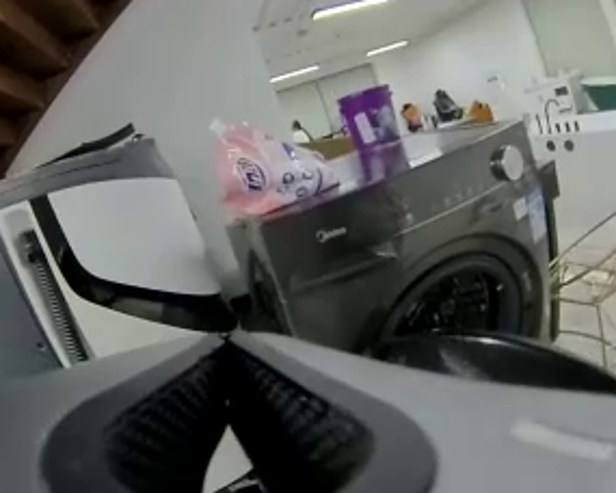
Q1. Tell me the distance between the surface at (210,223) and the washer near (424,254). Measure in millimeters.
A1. 1504 mm

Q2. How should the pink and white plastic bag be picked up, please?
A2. Gently, supporting it from below.

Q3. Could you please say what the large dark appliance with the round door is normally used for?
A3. It is normally used for washing clothes.

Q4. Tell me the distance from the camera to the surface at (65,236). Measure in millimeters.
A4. 483 mm

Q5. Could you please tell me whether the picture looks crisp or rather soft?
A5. The picture looks rather soft and slightly blurry.

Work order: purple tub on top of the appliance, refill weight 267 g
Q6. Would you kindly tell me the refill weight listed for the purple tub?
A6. 267 g

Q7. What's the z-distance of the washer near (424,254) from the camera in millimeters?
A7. 578 mm

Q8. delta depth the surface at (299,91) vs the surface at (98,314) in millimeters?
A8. 4435 mm

